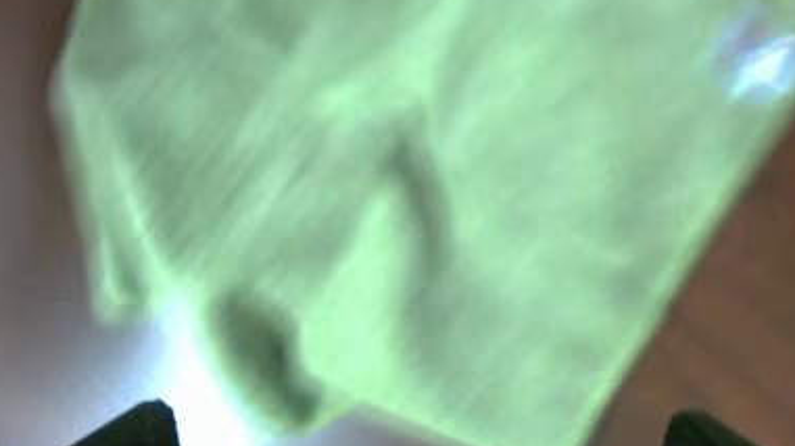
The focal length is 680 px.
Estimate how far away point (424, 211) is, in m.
0.290
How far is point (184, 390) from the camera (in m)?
0.312
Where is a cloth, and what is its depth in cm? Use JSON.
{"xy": [447, 57], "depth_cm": 28.5}
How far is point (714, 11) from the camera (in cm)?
26.7
